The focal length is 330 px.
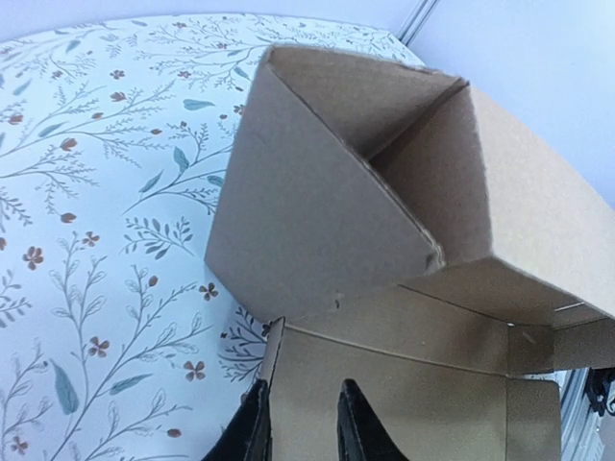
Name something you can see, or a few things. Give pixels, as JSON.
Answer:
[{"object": "paper box", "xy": [327, 221]}]

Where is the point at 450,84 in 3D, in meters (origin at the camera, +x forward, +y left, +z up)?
(0.084, -0.043, 0.041)

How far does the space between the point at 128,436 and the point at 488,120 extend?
0.227 m

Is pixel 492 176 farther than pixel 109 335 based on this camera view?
No

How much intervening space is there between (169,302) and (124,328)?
0.035 meters

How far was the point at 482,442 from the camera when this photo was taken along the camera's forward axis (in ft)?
0.722

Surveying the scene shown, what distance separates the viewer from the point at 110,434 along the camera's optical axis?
0.460 feet

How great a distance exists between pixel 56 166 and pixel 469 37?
2.497 feet

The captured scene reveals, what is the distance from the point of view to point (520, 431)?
0.226 metres

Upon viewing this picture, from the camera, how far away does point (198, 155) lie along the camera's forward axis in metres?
0.268

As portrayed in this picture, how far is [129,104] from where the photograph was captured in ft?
0.880

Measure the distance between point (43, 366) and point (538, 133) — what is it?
2.573 ft

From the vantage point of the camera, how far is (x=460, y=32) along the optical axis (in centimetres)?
58.5

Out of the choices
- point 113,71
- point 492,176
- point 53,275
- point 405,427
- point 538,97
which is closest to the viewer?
point 492,176

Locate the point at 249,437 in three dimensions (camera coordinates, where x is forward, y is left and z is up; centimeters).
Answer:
(6.2, 1.2, -4.8)

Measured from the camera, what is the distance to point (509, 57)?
0.521 meters

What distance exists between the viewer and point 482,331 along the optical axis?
0.922 ft

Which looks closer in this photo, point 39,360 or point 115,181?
point 39,360
